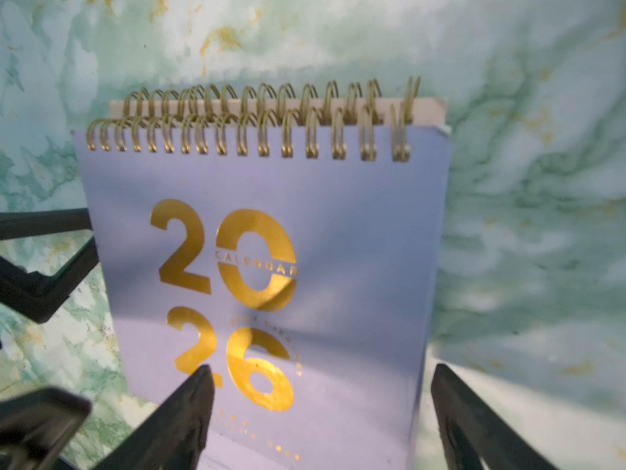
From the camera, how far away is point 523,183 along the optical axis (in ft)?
0.263

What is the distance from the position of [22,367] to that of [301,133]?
0.406 metres

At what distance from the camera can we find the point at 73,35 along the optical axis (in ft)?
0.452

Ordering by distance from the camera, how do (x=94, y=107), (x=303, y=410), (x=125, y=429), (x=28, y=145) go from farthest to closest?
1. (x=125, y=429)
2. (x=28, y=145)
3. (x=94, y=107)
4. (x=303, y=410)

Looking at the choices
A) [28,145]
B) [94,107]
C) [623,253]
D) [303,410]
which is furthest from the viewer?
[28,145]

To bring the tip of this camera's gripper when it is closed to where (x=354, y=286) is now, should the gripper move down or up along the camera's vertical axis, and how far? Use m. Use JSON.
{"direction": "up", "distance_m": 0.034}

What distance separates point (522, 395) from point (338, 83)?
12.5 cm

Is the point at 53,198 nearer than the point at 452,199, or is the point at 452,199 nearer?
the point at 452,199

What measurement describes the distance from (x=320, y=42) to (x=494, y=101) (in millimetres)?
60

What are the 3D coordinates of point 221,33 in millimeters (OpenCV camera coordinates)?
(-37, -77, 106)

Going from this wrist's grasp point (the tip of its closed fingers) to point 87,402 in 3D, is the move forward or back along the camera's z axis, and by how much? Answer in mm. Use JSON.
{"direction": "back", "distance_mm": 20}

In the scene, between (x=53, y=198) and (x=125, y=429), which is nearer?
(x=53, y=198)

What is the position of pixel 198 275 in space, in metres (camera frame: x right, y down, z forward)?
(-0.046, 0.015, 0.107)

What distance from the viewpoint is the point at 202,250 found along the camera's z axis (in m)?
0.102

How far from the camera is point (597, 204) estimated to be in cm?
7.5

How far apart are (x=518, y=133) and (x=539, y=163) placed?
0.010 metres

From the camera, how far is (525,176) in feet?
0.261

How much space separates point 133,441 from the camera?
0.063m

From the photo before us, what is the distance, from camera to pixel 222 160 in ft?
0.286

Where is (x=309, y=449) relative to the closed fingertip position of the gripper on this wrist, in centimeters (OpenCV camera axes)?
(-0.3, 3.2, 1.2)

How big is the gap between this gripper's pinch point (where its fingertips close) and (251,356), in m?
0.029

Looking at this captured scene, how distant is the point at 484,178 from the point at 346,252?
0.165 feet

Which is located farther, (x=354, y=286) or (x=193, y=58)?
(x=193, y=58)

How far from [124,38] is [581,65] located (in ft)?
0.587

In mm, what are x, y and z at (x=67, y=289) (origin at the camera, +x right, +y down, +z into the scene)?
(-140, 29, 152)

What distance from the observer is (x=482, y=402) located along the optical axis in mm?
76

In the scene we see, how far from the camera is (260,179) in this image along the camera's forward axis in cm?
8.4
